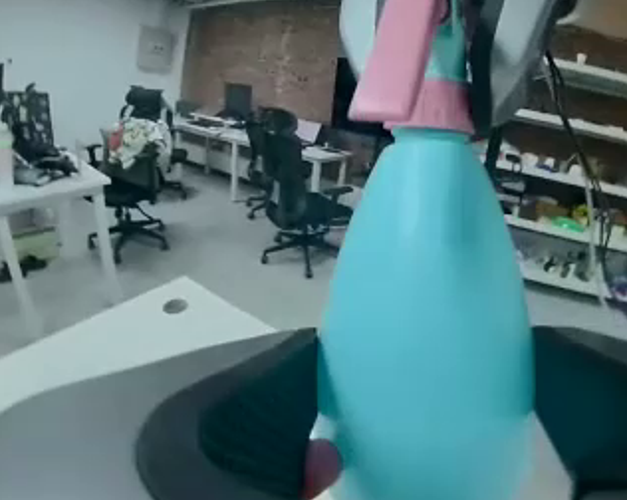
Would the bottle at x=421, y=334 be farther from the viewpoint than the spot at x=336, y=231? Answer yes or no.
No.
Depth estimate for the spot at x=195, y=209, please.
3.4 m.
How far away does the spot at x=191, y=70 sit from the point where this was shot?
4.6 m.
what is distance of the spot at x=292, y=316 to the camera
2.0 m.
